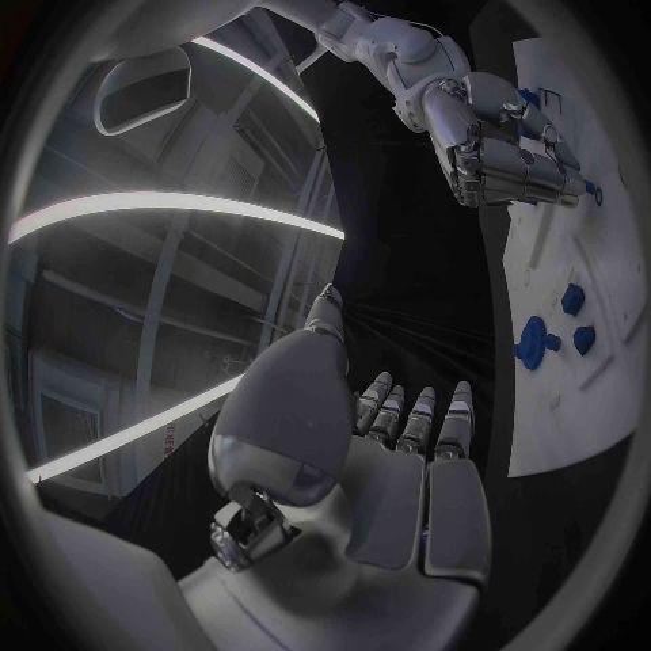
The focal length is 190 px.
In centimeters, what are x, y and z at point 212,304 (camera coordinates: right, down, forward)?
(-153.9, -23.5, 217.0)

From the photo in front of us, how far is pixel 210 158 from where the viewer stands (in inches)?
71.07

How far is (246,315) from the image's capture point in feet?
8.333

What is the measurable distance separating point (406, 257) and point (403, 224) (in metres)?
0.203

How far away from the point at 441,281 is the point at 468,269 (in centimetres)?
19.4

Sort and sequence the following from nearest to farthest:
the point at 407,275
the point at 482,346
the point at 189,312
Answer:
1. the point at 482,346
2. the point at 407,275
3. the point at 189,312

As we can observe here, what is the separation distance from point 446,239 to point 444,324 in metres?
0.455

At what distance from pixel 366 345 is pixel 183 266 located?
2.194 meters

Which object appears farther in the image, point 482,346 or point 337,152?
point 337,152

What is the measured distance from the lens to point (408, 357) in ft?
3.283

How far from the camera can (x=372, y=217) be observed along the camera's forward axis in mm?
1438

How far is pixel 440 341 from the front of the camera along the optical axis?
969 mm

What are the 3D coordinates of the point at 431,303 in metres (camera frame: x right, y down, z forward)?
(0.689, -0.124, 1.103)

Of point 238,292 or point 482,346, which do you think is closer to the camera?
point 482,346

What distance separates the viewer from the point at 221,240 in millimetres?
2113

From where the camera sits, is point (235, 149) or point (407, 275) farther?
point (235, 149)

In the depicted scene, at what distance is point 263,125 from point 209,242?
1.766 m

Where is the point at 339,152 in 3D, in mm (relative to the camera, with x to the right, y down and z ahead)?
(103, -1201, 1320)

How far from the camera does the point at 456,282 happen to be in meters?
0.989

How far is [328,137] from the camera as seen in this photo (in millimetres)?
1299

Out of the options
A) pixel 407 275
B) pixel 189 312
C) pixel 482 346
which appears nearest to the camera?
pixel 482 346

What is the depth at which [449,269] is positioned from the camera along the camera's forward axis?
40.37 inches

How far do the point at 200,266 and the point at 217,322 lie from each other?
646 mm
